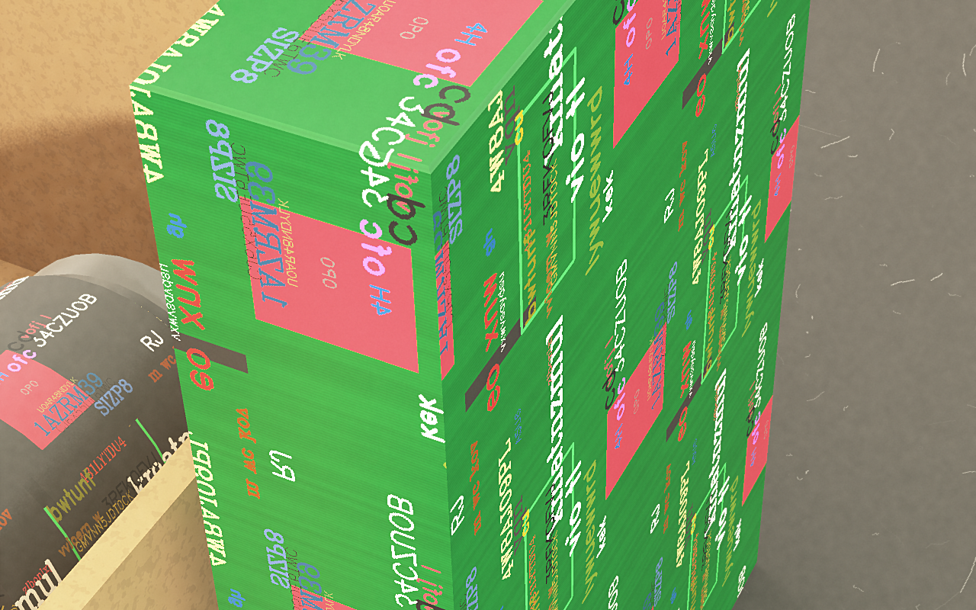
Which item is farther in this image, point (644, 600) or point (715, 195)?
point (644, 600)

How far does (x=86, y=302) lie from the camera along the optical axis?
1.644ft

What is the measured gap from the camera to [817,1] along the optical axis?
0.834m

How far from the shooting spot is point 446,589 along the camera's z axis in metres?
0.372

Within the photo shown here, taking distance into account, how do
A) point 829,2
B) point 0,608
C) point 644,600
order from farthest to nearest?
1. point 829,2
2. point 644,600
3. point 0,608

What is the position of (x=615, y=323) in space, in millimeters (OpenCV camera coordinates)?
(26, 4, 414)

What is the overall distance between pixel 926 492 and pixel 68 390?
281mm

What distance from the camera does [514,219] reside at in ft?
1.132

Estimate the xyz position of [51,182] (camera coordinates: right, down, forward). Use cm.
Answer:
(-14.4, -4.0, 67.9)

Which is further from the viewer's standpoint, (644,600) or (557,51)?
(644,600)

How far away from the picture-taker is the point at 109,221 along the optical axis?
67.7cm

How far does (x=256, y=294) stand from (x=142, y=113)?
0.036m

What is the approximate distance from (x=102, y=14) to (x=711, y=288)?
234mm

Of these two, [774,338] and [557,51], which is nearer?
[557,51]

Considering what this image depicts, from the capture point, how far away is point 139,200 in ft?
2.172

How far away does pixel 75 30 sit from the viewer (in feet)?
2.055

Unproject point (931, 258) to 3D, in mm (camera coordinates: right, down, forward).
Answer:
(153, -16, 713)

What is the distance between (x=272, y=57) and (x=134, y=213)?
13.66 inches

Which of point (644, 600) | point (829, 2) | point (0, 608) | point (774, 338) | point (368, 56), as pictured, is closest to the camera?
point (368, 56)

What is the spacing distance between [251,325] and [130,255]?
1.121ft

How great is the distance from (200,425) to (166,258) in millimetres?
40

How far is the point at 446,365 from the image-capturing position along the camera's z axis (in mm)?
336

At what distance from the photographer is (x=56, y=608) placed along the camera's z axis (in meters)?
0.385
